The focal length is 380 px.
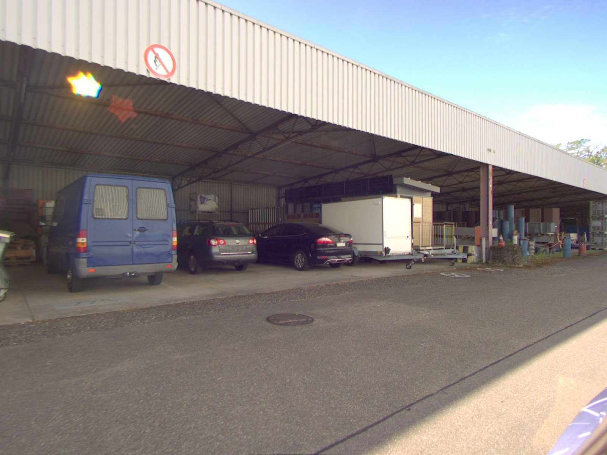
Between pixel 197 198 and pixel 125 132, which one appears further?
pixel 197 198

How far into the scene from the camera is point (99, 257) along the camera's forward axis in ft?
22.7

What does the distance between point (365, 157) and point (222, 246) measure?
480 inches

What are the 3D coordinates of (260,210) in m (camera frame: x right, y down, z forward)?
(-2.61, -1.00, 22.89)

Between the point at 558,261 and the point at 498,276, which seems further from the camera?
the point at 558,261

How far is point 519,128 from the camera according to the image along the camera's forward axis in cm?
1703

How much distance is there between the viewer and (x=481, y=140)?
574 inches

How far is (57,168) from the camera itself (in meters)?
17.6

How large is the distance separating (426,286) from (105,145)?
13.7m

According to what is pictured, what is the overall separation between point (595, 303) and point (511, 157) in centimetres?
1041

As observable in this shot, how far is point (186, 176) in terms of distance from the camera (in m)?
21.7

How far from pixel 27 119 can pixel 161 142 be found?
14.6 ft

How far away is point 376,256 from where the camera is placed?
1320cm

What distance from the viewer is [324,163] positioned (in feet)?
68.7

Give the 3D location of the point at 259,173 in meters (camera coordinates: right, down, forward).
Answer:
(-2.68, -3.12, 22.62)

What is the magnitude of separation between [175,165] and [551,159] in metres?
19.3

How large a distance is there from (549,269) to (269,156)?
491 inches

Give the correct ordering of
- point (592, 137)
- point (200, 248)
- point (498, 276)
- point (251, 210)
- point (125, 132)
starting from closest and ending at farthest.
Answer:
point (200, 248) → point (498, 276) → point (125, 132) → point (251, 210) → point (592, 137)

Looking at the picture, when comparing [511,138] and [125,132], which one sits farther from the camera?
[511,138]

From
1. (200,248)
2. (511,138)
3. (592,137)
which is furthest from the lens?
(592,137)

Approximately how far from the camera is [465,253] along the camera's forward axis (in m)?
13.7

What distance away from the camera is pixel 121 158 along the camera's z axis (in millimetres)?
17502

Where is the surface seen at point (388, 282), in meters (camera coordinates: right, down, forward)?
(2.14, 1.33, 9.56)
